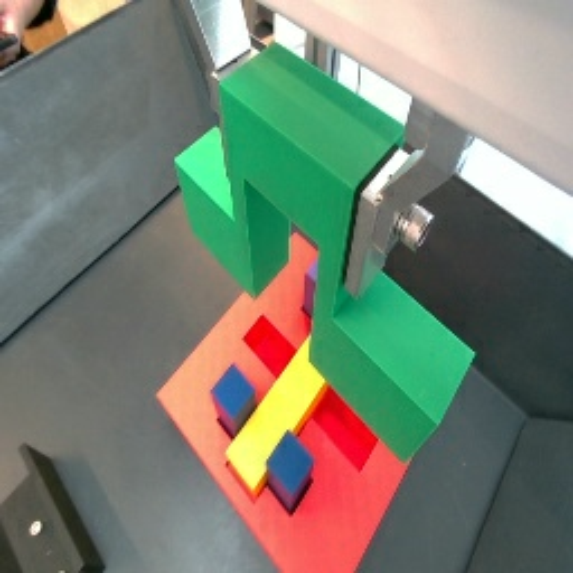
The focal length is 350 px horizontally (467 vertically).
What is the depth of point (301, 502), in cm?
32.9
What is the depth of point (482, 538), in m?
0.36
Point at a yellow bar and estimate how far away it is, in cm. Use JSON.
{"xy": [292, 401], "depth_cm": 34.2}
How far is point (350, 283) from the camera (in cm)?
12.9
